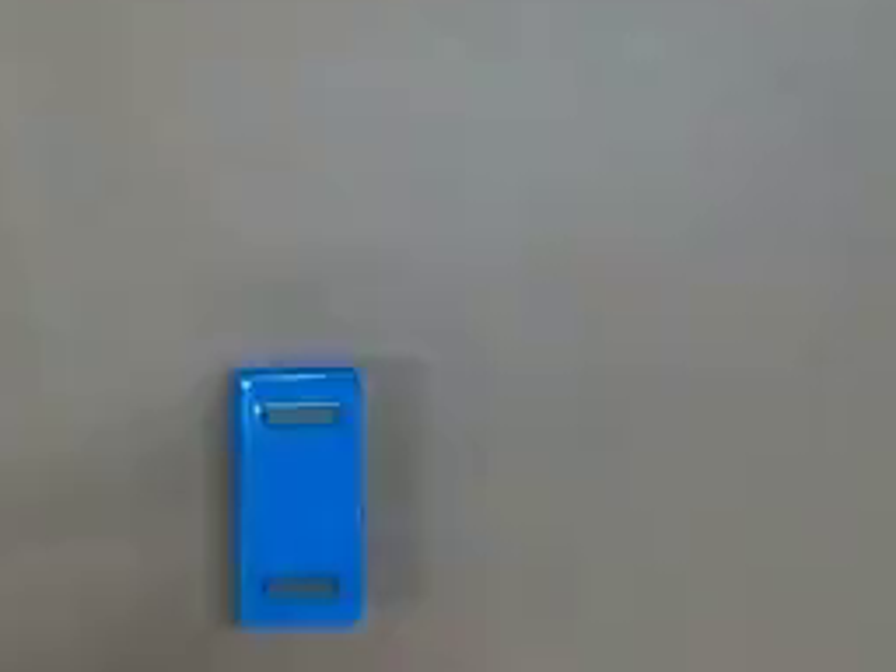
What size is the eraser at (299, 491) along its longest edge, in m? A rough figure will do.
Roughly 0.11 m at its longest.
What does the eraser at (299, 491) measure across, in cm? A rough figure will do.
About 5 cm, judging by the image.
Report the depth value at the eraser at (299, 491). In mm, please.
558 mm from the camera.
